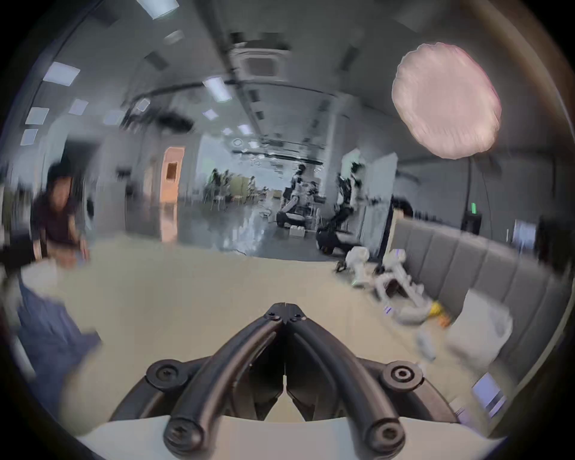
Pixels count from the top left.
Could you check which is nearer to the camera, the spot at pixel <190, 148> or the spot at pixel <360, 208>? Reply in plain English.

the spot at pixel <360, 208>

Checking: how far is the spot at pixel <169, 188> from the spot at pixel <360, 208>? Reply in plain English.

Around 6.88 meters.

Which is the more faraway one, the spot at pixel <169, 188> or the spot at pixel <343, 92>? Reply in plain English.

The spot at pixel <169, 188> lies farther out.

